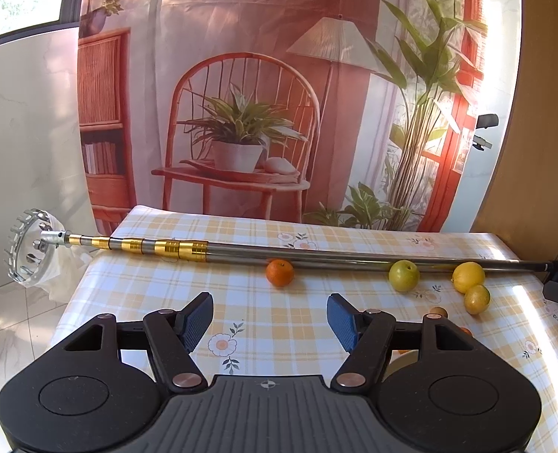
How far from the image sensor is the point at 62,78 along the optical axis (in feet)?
2.21

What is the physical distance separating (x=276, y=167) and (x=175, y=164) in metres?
0.29

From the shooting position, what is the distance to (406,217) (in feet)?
2.75

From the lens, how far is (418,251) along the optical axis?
1.628 feet

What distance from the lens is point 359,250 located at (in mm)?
476

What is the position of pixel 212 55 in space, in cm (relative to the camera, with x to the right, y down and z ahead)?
(-16.3, -43.6, 60.0)

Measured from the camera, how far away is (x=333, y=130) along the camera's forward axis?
2.355ft

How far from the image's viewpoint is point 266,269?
0.37 metres

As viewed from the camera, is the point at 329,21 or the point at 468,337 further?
the point at 329,21

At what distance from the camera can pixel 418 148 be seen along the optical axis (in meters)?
0.73

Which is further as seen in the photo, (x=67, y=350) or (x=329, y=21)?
(x=329, y=21)

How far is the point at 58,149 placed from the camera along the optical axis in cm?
79.8

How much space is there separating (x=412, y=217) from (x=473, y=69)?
532 mm

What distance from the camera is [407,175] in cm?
77.3

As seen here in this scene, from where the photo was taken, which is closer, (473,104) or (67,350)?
(67,350)

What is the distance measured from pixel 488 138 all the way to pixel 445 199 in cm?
37.3

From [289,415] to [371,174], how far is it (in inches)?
31.76

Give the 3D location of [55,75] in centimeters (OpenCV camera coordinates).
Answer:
(-79.8, -55.5, 64.7)

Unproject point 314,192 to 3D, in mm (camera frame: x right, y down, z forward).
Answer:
(104, -100, 820)

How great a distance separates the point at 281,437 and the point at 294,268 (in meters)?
0.37

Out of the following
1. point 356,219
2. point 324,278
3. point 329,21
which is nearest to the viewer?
point 324,278

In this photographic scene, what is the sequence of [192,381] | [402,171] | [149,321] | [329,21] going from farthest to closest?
1. [402,171]
2. [329,21]
3. [149,321]
4. [192,381]

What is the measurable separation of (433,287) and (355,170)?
0.46m
